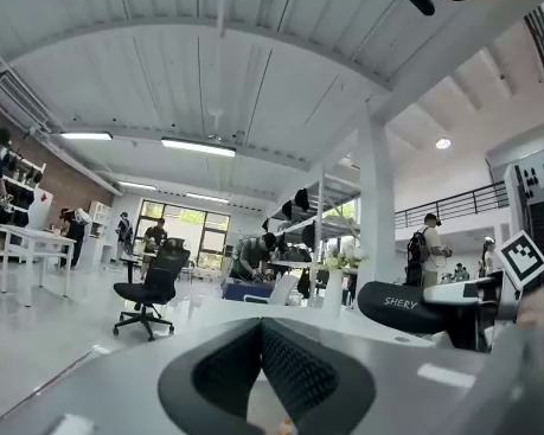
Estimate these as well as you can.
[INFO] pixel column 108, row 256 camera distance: 418 centimetres
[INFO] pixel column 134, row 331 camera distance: 146 centimetres
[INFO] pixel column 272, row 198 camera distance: 535 centimetres
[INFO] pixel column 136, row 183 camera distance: 448 centimetres
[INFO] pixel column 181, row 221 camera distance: 489 centimetres
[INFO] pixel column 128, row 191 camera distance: 483 centimetres
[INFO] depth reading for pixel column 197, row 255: 480 centimetres
